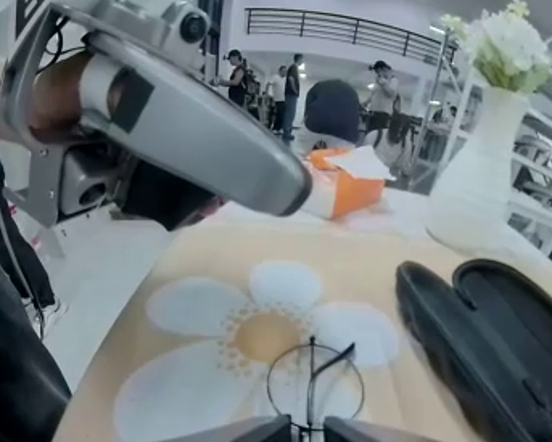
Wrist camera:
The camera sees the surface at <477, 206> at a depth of 0.236 m.
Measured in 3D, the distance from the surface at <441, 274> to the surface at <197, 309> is 0.242 m.
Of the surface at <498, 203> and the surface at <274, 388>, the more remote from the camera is the surface at <498, 203>.
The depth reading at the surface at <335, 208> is 0.315 m.
